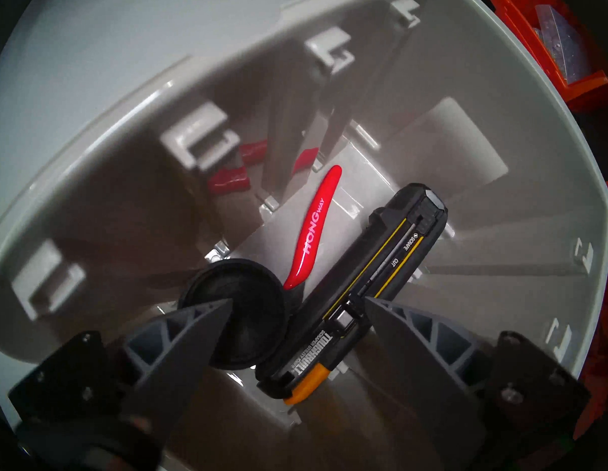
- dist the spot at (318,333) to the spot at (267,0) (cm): 29.1
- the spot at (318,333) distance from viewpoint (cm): 13.8
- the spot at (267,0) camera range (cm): 19.8
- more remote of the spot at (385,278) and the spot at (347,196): spot at (347,196)
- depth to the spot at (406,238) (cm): 15.0
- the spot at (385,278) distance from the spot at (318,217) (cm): 5.8
